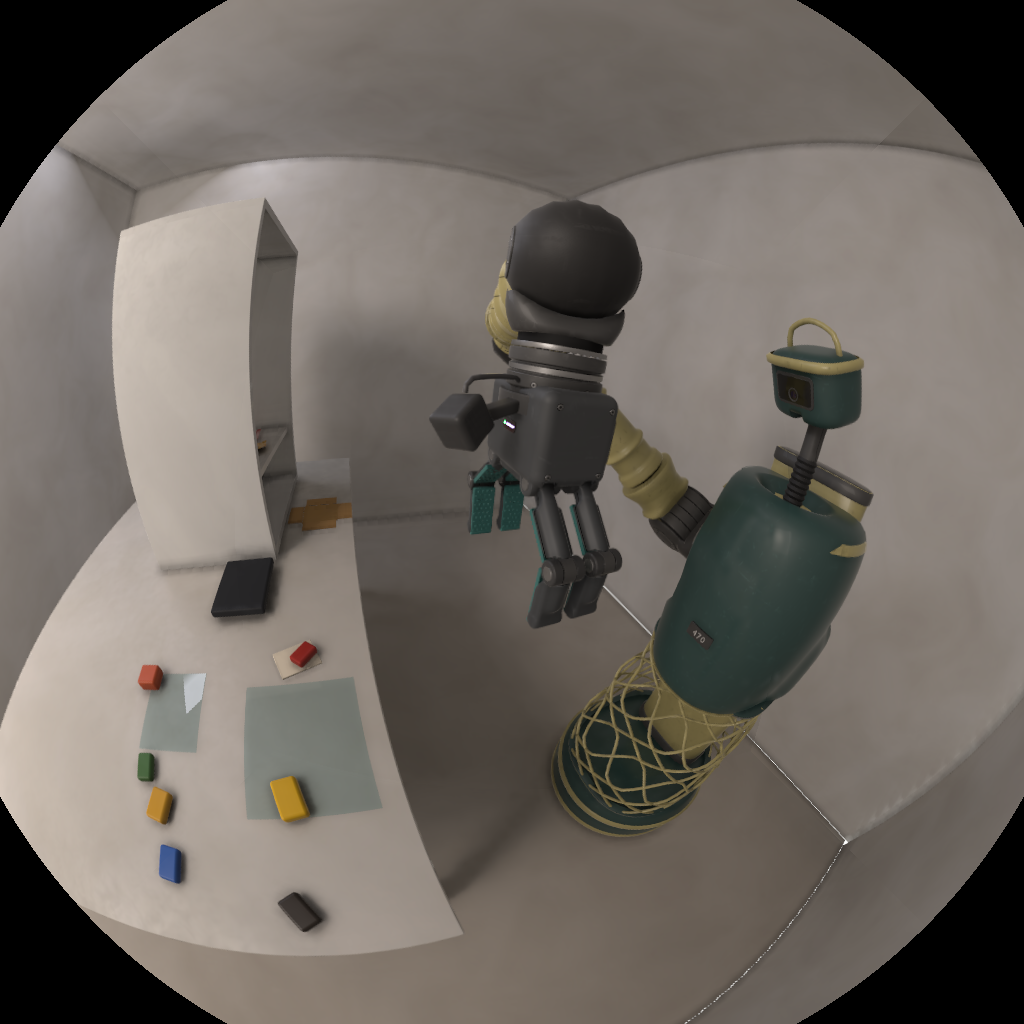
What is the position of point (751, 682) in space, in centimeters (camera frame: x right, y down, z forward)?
(45.6, 32.5, 50.9)

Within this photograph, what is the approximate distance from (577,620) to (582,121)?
8.485 feet

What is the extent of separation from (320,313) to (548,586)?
2252mm

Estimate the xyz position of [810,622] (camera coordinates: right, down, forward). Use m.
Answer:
(0.515, 0.191, 0.434)

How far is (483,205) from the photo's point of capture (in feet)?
5.59

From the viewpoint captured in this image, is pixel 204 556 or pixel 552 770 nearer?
pixel 204 556

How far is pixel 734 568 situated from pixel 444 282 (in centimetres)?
224.1

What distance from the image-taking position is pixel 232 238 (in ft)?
1.37

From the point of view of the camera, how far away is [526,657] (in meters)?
1.56

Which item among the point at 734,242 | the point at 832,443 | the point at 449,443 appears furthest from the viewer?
the point at 734,242

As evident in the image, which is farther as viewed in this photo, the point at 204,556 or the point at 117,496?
the point at 117,496

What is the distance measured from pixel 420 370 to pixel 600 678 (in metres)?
2.08

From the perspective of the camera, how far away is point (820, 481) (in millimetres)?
533

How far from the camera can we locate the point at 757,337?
1.05 metres

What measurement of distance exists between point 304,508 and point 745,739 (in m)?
2.08

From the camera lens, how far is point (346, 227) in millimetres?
1463

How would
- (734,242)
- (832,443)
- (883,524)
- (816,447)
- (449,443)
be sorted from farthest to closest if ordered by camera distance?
(734,242) > (832,443) > (883,524) > (816,447) > (449,443)

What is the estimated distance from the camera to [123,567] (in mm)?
589

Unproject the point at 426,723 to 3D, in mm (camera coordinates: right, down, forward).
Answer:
(-333, 824, 1180)

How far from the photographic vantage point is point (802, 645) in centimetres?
45.9

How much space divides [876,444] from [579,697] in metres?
1.53

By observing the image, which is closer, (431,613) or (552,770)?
(552,770)

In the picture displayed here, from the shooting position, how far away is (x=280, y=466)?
1207mm
